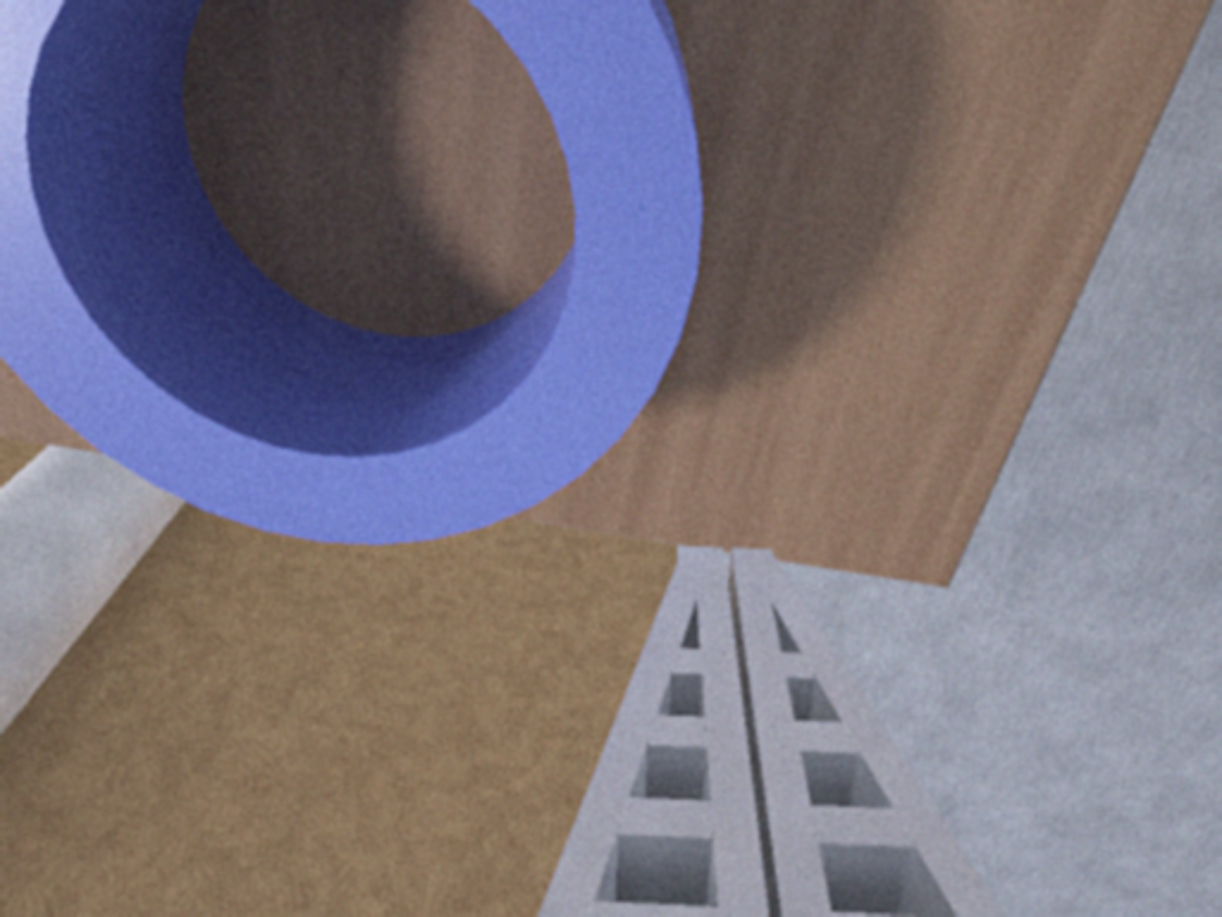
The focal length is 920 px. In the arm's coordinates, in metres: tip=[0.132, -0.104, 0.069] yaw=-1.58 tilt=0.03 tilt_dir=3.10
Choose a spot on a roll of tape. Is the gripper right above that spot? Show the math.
Roll of tape: at (287, 376)
Where the gripper would land: (696, 319)
Error right in the image ~ -0.074 m
Error up in the image ~ -0.002 m
Image right, in the arm's axes = (cos(yaw), sin(yaw)) = (cos(-1.58), sin(-1.58)) = (-0.009, -1.000)
Image up, in the arm's axes = (-sin(yaw), cos(yaw)) = (1.000, -0.009)
Move = error right * image right + error up * image up = -0.074 * (-0.009, -1.000) + (-0.002) * (1.000, -0.009) = (-0.001, 0.074) m
New position = tip + move = (0.132, -0.104) + (-0.001, 0.074) = (0.131, -0.030) m
Length of the move = sqrt((-0.001)**2 + 0.074**2) = 0.074 m
Lined up (within 0.02 m)? 0.074 >= 0.02, so no
